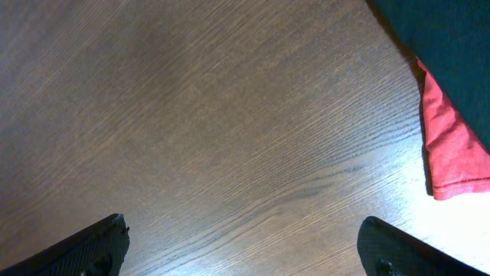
The left/right gap between the gripper fingers and the red garment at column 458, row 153 measures 19.7 cm right.
From the hand's current position, the cloth at column 441, row 27 is to the right.
The gripper-frame vertical offset from the gripper line to the cloth at column 441, row 27 comes out to 6.9 cm up.
